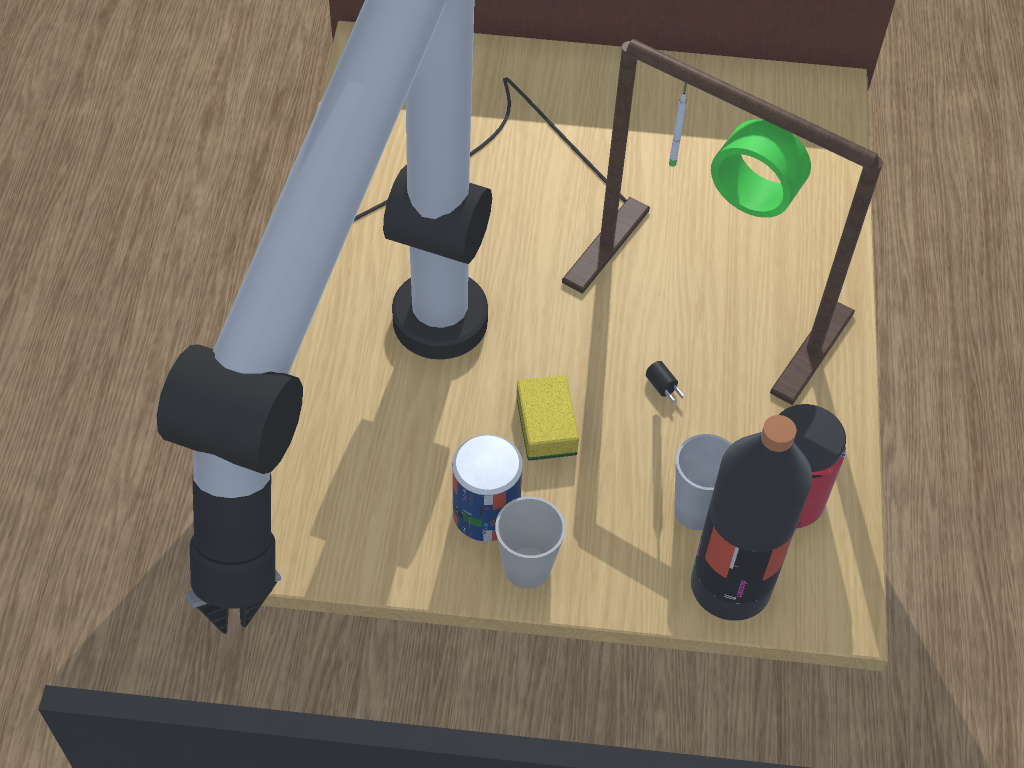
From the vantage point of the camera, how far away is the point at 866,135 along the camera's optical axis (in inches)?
80.87

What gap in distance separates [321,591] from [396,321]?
1.127ft

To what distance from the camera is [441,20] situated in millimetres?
1440

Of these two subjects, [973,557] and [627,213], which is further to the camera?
[973,557]

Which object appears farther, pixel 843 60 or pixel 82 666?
pixel 82 666

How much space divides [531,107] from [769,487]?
0.802 metres

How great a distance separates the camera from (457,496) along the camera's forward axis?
1647 mm

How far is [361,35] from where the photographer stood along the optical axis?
1.347 meters

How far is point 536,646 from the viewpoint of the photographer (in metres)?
2.465

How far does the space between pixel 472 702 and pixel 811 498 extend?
92.0 cm

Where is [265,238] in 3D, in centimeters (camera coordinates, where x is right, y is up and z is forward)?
(-21.0, 12.4, 132.7)

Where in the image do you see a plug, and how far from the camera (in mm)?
(663, 380), 1793 mm

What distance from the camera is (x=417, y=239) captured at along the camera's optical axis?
1.675 m

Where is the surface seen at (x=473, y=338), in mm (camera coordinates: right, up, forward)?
(-45, 53, 1823)

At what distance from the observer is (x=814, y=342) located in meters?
1.819

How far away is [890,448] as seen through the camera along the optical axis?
8.828ft

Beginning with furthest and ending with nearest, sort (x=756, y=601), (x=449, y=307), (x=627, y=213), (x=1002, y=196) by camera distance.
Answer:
(x=1002, y=196), (x=627, y=213), (x=449, y=307), (x=756, y=601)

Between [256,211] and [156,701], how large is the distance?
6.118 feet
